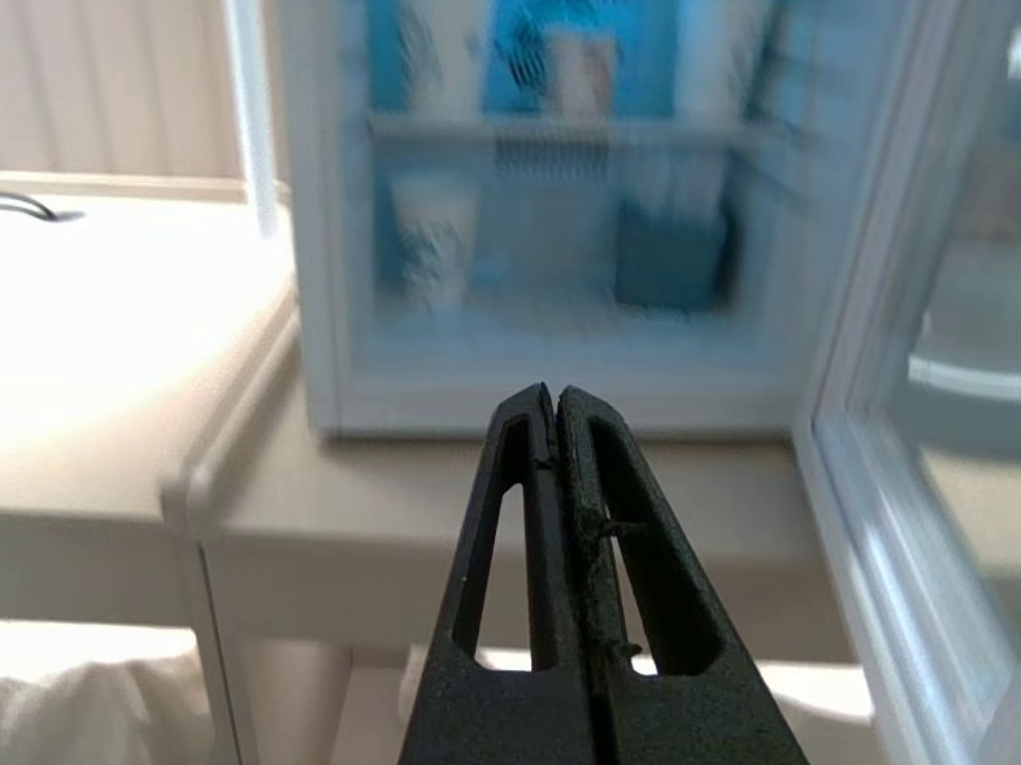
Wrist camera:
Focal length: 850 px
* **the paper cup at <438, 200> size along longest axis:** 10.3 cm
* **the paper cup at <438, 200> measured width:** 5.6 cm
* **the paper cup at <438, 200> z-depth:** 63.6 cm
